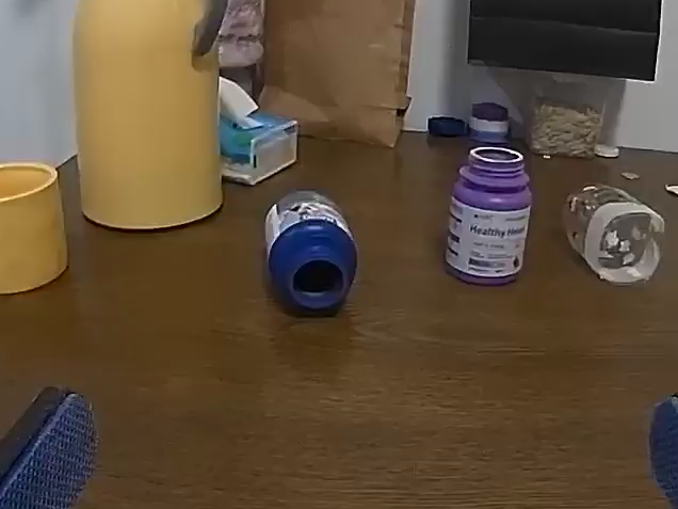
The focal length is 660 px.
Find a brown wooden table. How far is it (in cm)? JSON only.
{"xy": [430, 431], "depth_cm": 34.0}
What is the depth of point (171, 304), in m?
0.46
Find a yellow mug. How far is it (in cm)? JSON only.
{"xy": [3, 228], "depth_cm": 42.1}
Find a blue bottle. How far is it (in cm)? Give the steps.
Pixel: (312, 255)
Edges: (310, 190), (310, 316)
Size in pixels = 316 - 190 = 126 px
Physical size ≈ 9.1 cm
Distance = focal length * physical size / size in pixels = 660 * 9.1 / 126 = 47.7 cm
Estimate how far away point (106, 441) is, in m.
0.31
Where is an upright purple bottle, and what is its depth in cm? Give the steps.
Pixel: (488, 218)
Edges: (478, 284), (499, 146)
Size in pixels = sqrt((499 - 478)^2 + (284 - 146)^2) = 140 px
Physical size ≈ 10.8 cm
Distance = focal length * physical size / size in pixels = 660 * 10.8 / 140 = 50.9 cm
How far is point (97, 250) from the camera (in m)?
0.54
